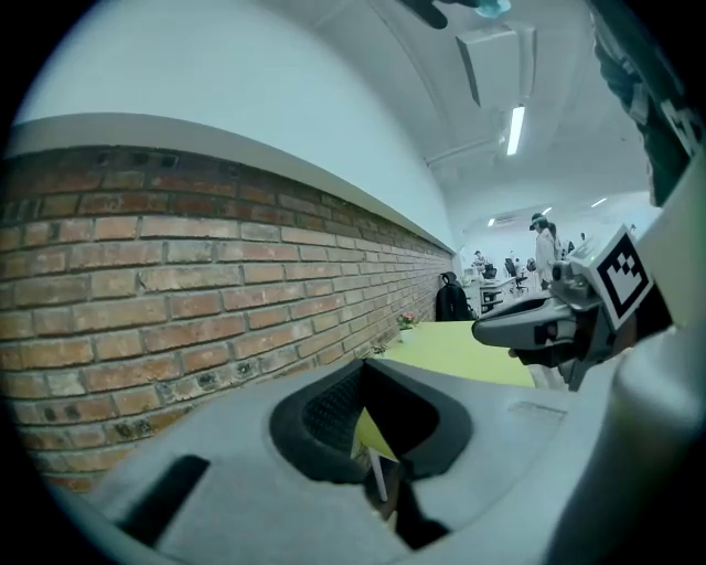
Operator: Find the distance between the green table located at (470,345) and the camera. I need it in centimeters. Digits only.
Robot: 60.0
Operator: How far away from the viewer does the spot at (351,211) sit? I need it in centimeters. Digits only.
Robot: 75.3
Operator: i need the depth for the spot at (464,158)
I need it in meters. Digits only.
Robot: 2.414
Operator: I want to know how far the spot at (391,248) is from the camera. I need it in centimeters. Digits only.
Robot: 103.0
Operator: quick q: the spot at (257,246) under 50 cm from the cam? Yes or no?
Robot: yes
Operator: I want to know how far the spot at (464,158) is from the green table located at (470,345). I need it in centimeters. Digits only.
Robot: 354.3
